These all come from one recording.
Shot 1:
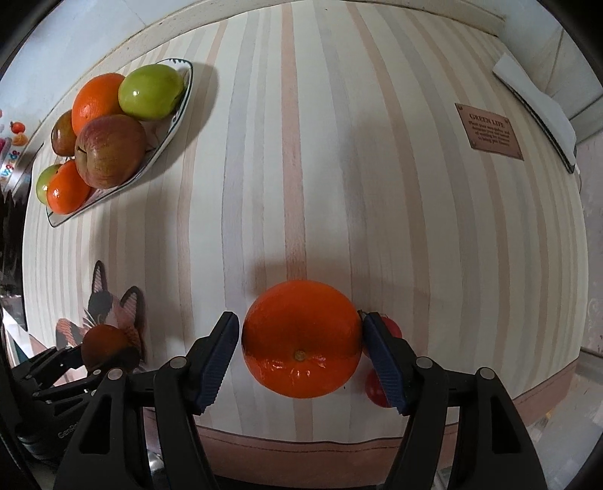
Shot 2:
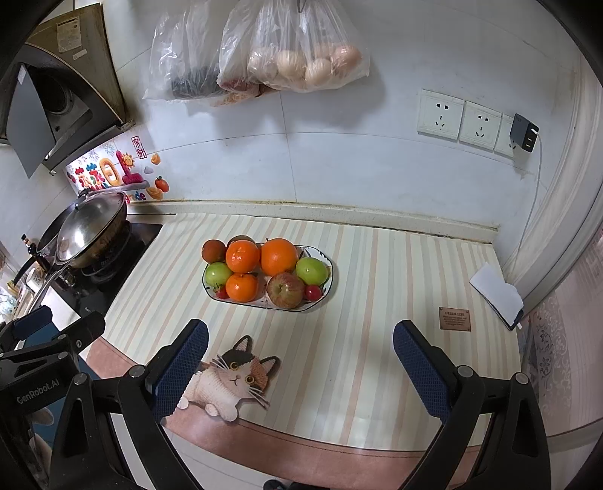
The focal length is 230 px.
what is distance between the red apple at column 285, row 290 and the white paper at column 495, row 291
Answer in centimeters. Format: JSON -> {"value_cm": 45.6}
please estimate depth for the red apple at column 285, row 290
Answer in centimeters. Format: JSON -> {"value_cm": 38.4}
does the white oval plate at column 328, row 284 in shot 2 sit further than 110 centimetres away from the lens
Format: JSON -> {"value": false}
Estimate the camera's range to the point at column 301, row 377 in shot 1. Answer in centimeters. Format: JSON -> {"value_cm": 9.3}
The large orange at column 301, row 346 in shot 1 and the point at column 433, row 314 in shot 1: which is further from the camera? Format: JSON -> {"value": "point at column 433, row 314 in shot 1"}
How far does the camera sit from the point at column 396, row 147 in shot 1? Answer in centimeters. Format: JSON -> {"value_cm": 14.4}
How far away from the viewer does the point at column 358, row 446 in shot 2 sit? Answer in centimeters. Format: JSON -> {"value_cm": 25.7}
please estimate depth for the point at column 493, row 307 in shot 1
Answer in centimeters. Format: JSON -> {"value_cm": 12.9}
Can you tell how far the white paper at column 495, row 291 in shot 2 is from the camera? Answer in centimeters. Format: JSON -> {"value_cm": 37.3}
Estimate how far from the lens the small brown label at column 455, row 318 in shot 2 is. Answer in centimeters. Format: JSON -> {"value_cm": 37.1}
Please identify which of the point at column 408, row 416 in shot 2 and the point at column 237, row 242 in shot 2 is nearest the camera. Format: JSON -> {"value": "point at column 408, row 416 in shot 2"}
